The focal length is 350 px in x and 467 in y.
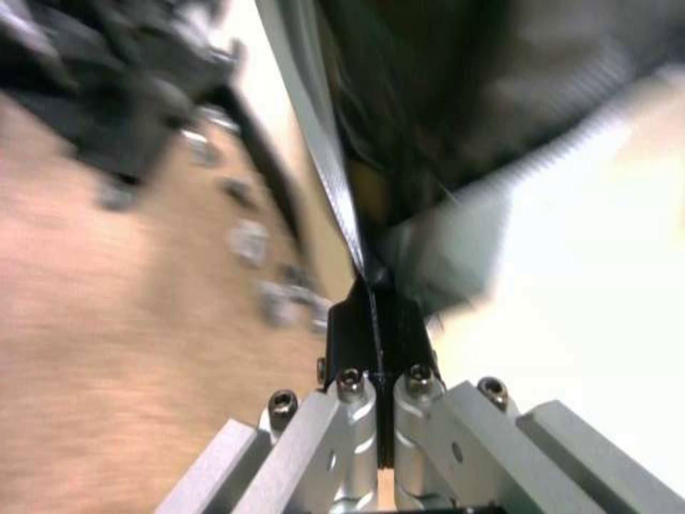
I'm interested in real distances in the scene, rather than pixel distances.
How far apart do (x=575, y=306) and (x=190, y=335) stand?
39.5cm

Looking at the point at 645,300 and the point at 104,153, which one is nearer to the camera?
the point at 645,300

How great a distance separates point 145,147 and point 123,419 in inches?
11.36

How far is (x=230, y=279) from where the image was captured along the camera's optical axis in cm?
45.0

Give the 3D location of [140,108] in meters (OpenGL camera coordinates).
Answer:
(-0.276, 0.156, -0.473)

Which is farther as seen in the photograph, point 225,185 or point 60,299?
point 225,185

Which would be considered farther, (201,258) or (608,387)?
(201,258)

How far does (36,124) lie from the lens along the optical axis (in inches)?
15.65

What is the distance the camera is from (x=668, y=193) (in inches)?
11.59

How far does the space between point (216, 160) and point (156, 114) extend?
10.5 cm

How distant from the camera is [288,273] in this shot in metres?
0.523

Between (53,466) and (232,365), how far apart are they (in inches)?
6.35

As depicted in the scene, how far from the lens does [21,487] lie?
0.235 metres

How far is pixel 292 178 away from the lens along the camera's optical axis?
55.7 centimetres

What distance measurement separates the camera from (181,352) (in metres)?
0.356

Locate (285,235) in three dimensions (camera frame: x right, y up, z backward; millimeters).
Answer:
(-93, 30, -568)

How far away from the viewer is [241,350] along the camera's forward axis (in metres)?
0.400
